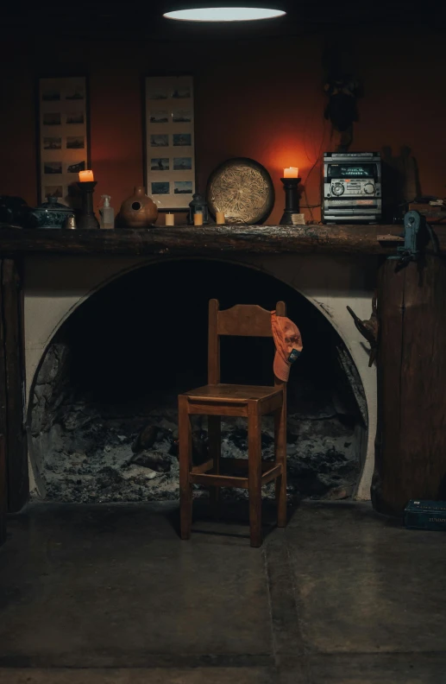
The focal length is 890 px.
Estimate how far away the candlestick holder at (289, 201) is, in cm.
498.4
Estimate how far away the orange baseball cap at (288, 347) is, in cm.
448.8
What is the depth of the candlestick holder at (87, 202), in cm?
500.8
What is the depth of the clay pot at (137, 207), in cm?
478.9
